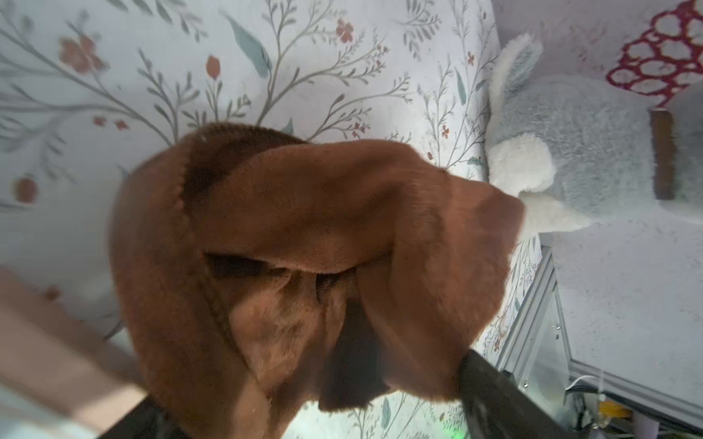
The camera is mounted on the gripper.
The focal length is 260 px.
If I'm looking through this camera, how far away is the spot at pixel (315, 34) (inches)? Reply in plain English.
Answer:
Along the camera's viewing axis, the spot at pixel (315, 34) is 6.3 inches out.
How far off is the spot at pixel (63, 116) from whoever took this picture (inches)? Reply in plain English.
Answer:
In camera coordinates, the spot at pixel (63, 116) has a depth of 3.7 inches.
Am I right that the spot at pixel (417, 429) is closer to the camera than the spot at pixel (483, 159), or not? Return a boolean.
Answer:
True
